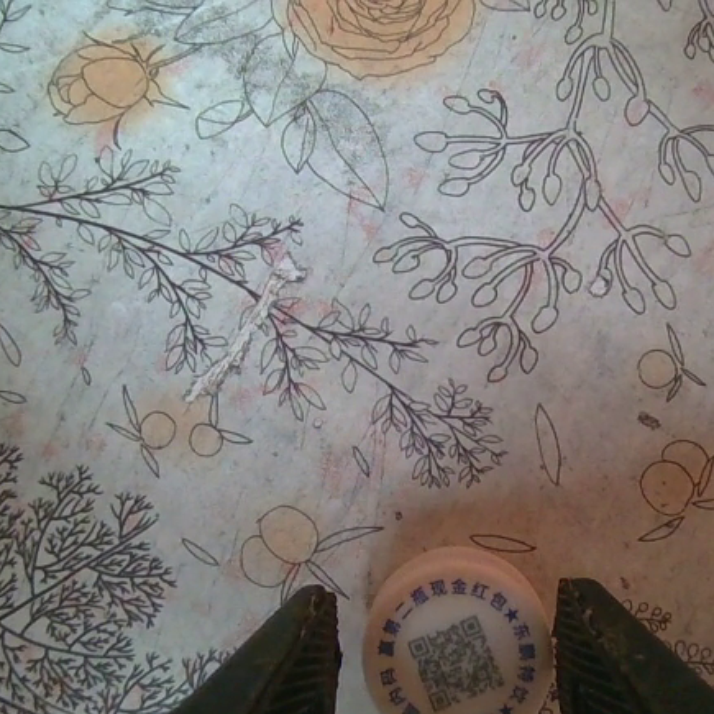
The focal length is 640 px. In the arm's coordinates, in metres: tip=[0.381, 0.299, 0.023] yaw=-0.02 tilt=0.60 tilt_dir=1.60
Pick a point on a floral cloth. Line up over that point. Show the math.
Floral cloth: at (401, 247)
Going straight down, the gripper lands at: (447, 612)
Error right in the picture ≈ -0.007 m
Error up in the picture ≈ 0.061 m
Picture right, in the arm's axes = (cos(yaw), sin(yaw)) = (cos(-0.02), sin(-0.02)) = (1.000, -0.020)
Picture up, in the arm's axes = (-sin(yaw), cos(yaw)) = (0.020, 1.000)
Move = error right × picture right + error up × picture up = -0.007 × (1.000, -0.020) + 0.061 × (0.020, 1.000) = (-0.006, 0.061) m
Goal = tip + move = (0.381, 0.299) + (-0.006, 0.061) = (0.375, 0.360) m
Length of the move = √((-0.006)² + 0.061²) = 0.061 m
Lined up already (within 0.02 m)? 0.061 ≥ 0.02, so no
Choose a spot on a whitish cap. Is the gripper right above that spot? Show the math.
Whitish cap: at (460, 655)
Going straight down, the gripper lands at: (447, 612)
Error right in the picture ≈ 0.002 m
Error up in the picture ≈ -0.007 m
Picture right, in the arm's axes = (cos(yaw), sin(yaw)) = (cos(-0.02), sin(-0.02)) = (1.000, -0.020)
Picture up, in the arm's axes = (-sin(yaw), cos(yaw)) = (0.020, 1.000)
Move = error right × picture right + error up × picture up = 0.002 × (1.000, -0.020) + (-0.007) × (0.020, 1.000) = (0.002, -0.007) m
Goal = tip + move = (0.381, 0.299) + (0.002, -0.007) = (0.383, 0.292) m
Length of the move = √(0.002² + (-0.007)²) = 0.007 m
Lined up (within 0.02 m)? 0.007 < 0.02, so yes
